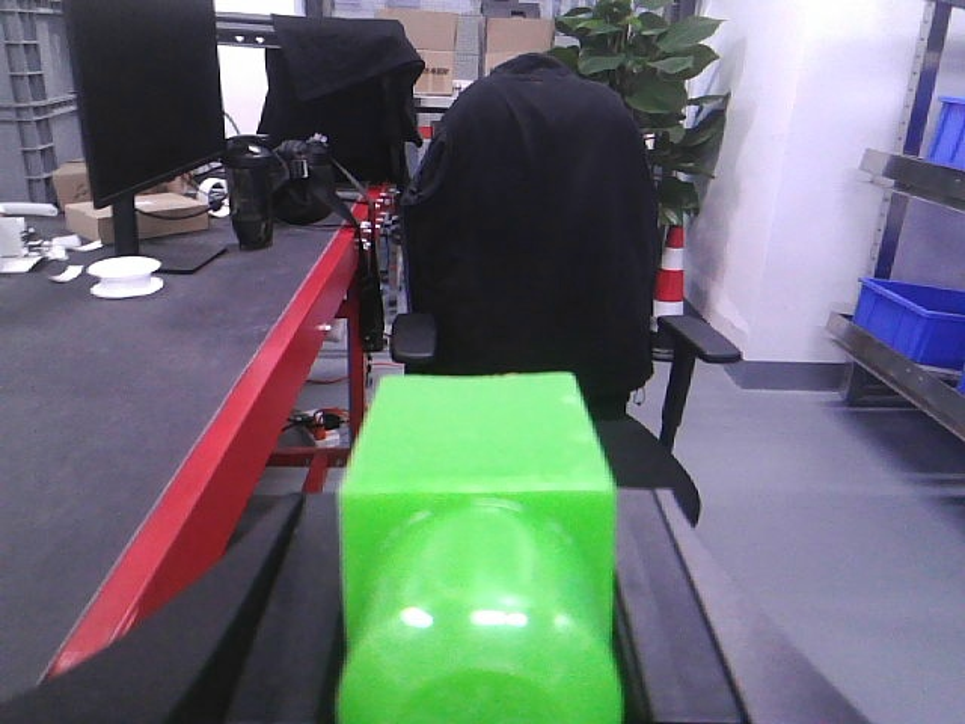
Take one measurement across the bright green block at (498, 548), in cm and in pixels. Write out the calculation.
Physical size: about 3.1 cm
Endpoints: (341, 548), (614, 548)
Size in the image = 614 - 341 = 273 px
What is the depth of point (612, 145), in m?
1.556
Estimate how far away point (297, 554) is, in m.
0.099
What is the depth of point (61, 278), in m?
1.315
